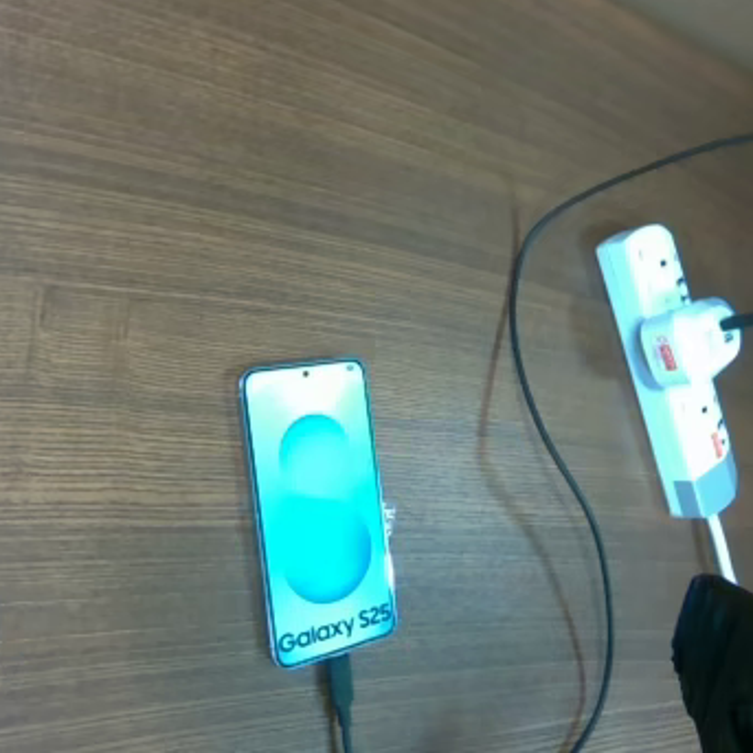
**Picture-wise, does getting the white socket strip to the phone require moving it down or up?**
down

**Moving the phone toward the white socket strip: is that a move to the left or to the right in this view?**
right

